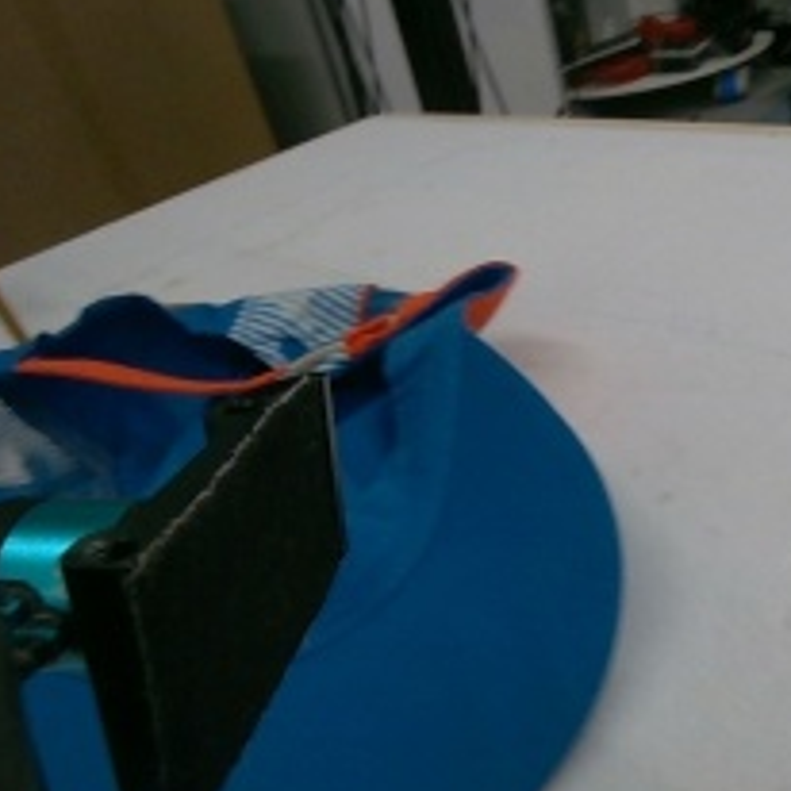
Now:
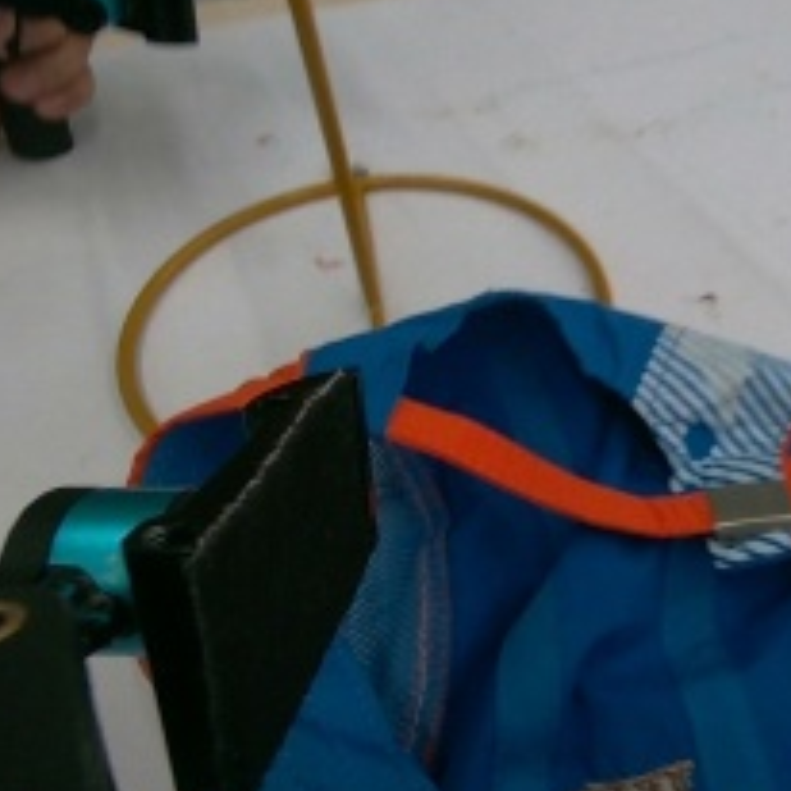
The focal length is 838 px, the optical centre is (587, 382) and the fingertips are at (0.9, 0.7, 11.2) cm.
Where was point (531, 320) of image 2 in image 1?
[145, 316]
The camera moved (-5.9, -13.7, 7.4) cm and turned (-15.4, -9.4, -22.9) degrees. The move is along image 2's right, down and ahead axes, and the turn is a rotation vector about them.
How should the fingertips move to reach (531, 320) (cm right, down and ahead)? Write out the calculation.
Match in image 1: (145, 316)
Lens distortion: small
With the camera's turn undone = (145, 316) rotated by (15.4, 9.4, 22.9) degrees = (382, -51)
Disparity in y = -51 - 320 = -371 px
Pixels from centre = -51 - 382 = -433 px
Depth = (focal length × move down - pixels from centre × move ahead) / disparity = (838 × (-13.7) - (-433) × 7.4) / (-371) = (-11480.6 - (-3204.2)) / (-371) = -8276.4 / (-371) = 22.3 cm
Right of the camera = (x - centre x) × depth / focal length = (531 - 587) × 22.3 / 838 = -1.5 cm
Down from the camera = (y - centre y) × depth / focal length = (320 - 382) × 22.3 / 838 = -1.6 cm
Offset = (right, down, depth) - fingertips = (-1.5, -1.6, 22.3) - (0.9, 0.7, 11.2) = (-2.4, -2.3, 11.1) cm
If I closed now, would that point be between the fingertips? no
